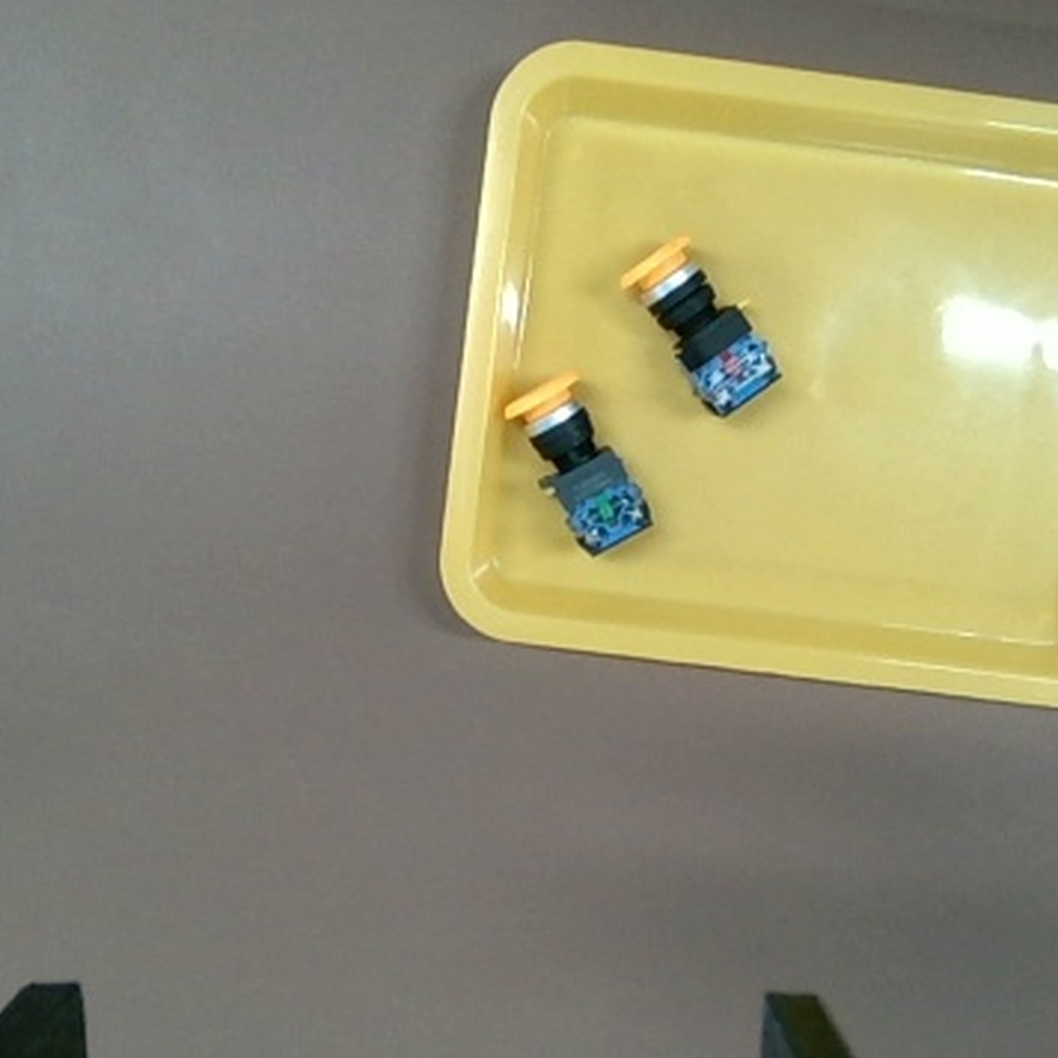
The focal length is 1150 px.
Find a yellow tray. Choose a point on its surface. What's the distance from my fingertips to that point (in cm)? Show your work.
Where the fingertips would meet: pixel (433, 1017), depth ~ 16.4 cm
Yellow tray: pixel (982, 274), depth ~ 53.3 cm
Ahead = object depth - fingertip depth = 53.3 - 16.4 = 36.9 cm
Right of the fingertips ~ 23.1 cm
Down from the fingertips ~ -21.1 cm
Distance = sqrt(ahead**2 + right**2 + down**2) = sqrt(36.9**2 + 23.1**2 + (-21.1)**2) = 48.4 cm
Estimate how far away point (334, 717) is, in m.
0.567
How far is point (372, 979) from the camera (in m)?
0.586
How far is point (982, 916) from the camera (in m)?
0.579
